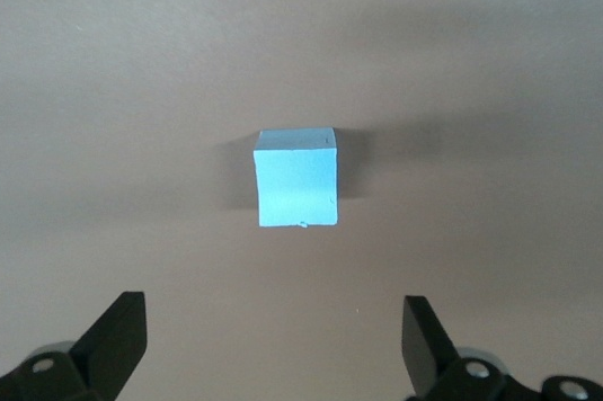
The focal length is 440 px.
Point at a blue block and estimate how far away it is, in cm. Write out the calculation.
Location: (296, 177)
Edges: (256, 179), (337, 176)
Apparent size = sqrt((337 - 256)^2 + (179 - 176)^2) = 81 px
Physical size ≈ 5.9 cm
Depth = focal length * physical size / apparent size = 440 * 5.9 / 81 = 32.0 cm
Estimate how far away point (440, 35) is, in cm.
34.1
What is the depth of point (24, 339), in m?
0.432
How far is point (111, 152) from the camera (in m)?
0.374
